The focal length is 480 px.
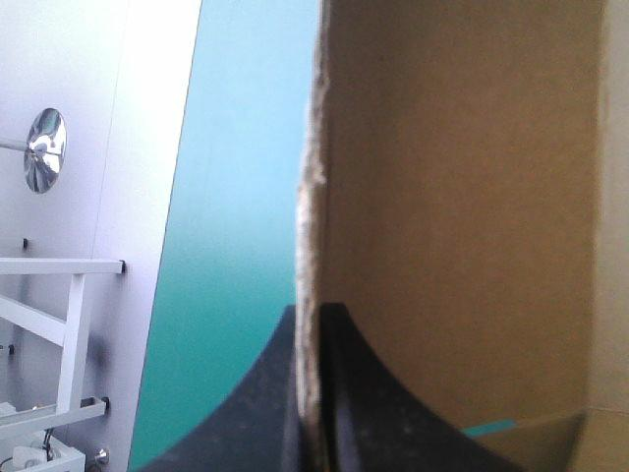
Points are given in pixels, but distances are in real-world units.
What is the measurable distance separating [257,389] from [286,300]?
31.2 centimetres

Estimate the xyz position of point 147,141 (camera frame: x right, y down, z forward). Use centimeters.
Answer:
(-49.7, -21.7, 149.4)

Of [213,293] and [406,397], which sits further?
[213,293]

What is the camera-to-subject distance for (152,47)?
59.43 inches

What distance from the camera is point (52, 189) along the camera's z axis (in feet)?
6.052

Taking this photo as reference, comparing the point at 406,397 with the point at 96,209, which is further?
the point at 96,209

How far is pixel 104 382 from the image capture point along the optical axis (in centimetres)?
153.2

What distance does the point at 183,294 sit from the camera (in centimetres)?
46.9

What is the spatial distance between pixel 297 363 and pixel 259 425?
0.019 metres

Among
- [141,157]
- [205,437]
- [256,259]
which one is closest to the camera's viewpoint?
[205,437]

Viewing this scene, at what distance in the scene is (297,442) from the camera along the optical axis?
0.066 m

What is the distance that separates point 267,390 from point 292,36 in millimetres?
373

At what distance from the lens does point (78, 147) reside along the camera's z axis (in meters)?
1.752

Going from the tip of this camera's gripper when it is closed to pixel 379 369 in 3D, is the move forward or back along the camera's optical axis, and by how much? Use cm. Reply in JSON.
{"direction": "back", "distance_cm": 3.4}

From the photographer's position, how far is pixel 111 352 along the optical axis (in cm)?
152.0

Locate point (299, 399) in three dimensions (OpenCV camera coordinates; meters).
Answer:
(-0.002, 0.030, 0.078)

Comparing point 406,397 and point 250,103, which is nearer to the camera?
point 406,397

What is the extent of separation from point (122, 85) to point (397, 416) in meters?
1.715

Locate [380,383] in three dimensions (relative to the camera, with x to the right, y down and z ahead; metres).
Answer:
(0.012, 0.028, 0.080)

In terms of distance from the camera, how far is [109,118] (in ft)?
5.364

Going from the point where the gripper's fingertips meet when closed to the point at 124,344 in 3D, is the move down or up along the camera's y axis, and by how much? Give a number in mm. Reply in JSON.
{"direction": "down", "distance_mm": 371}

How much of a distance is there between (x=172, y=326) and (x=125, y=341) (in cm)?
112.5

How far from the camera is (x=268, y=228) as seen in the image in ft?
1.332

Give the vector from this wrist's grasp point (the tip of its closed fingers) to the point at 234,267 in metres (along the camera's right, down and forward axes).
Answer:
(-0.069, 0.018, 0.308)

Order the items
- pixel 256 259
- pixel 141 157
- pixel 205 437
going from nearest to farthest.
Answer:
pixel 205 437, pixel 256 259, pixel 141 157

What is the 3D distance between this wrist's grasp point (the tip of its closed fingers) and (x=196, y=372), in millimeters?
365

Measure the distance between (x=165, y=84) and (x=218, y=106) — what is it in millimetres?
1095
